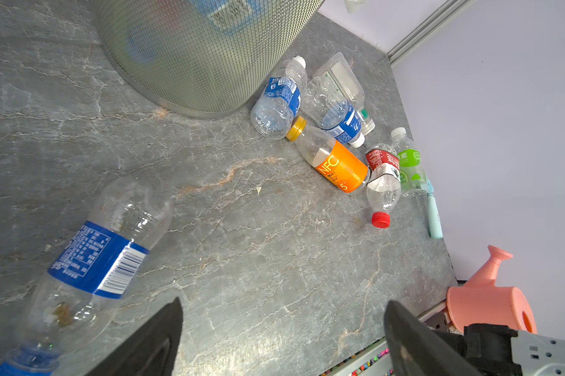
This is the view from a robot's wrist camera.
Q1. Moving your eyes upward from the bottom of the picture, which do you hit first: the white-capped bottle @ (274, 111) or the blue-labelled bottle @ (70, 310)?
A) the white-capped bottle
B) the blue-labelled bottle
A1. B

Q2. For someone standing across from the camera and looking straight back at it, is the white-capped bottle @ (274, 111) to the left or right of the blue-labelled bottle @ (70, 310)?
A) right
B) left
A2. B

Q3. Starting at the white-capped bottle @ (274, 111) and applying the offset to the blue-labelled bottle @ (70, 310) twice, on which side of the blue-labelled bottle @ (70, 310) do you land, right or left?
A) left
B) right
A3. A

